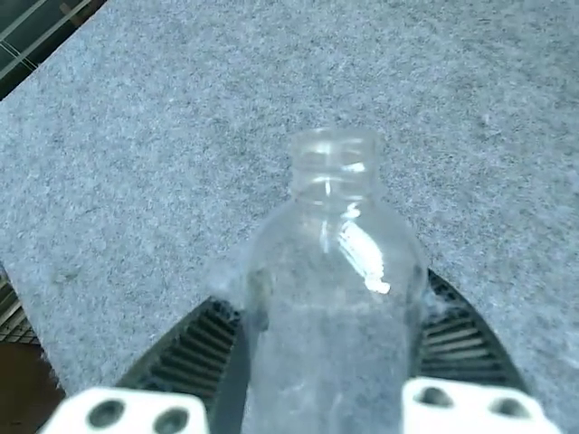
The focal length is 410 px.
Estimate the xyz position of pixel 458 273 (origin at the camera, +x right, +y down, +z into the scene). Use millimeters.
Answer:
(79, 27, 192)

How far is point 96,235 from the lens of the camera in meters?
0.262

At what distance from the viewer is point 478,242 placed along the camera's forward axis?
0.635 feet

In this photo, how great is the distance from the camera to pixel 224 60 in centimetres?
27.9

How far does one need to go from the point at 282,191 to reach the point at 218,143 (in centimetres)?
5.8

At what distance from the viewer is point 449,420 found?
0.069 metres

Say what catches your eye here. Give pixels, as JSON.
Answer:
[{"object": "uncapped bottle", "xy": [330, 235]}]

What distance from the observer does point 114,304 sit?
242mm

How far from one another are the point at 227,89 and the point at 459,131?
0.146 m

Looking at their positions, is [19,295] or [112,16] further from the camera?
[112,16]

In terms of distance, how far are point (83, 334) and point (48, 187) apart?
0.113 m

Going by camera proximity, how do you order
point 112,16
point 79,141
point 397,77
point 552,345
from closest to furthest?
point 552,345, point 397,77, point 79,141, point 112,16

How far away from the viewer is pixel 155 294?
23.6 cm

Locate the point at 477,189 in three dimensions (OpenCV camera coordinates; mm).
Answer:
(93, -13, 202)

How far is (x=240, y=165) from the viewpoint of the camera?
0.813 ft

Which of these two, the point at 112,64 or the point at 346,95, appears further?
the point at 112,64

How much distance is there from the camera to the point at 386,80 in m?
0.237

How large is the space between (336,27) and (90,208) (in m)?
0.199
